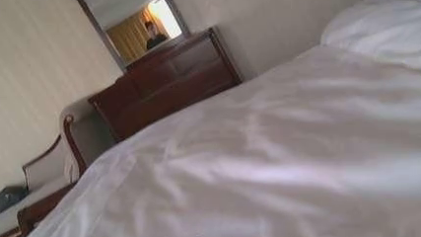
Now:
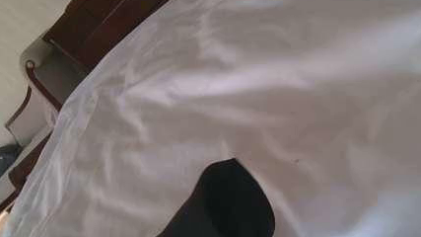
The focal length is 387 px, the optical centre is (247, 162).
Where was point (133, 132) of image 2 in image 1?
[169, 197]
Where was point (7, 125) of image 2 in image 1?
[24, 167]
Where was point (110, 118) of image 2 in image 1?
[146, 181]
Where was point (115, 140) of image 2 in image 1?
[149, 201]
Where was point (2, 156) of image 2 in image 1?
[8, 194]
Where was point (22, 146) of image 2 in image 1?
[30, 190]
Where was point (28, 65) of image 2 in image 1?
[67, 119]
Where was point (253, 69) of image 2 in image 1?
[297, 167]
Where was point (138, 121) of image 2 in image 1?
[176, 189]
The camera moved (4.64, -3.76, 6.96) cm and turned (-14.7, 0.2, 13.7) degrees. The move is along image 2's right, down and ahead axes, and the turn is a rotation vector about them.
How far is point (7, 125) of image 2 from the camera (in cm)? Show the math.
In image 1: (24, 167)
Lens distortion: small
Corrected for the turn = (24, 167) rotated by (14.7, -0.2, -13.7) degrees = (15, 121)
Parallax in x = 15 − 7 = 8 px, too small to triangulate
Depth ≈ 362.7 cm
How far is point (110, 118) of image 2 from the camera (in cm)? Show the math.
In image 1: (146, 181)
Lens distortion: small
Corrected for the turn = (146, 181) rotated by (14.7, -0.2, -13.7) degrees = (139, 106)
Parallax in x = 139 − 110 = 29 px
Pixels from centre = 139 − 247 = -108 px
Depth = (focal length × move right − pixels from centre × move ahead) ÷ parallax = (387 × 4.64 − (-108) × 6.96) ÷ 29 = (1795.68 − (-751.68)) ÷ 29 = 2547.36 ÷ 29 = 87.8 cm
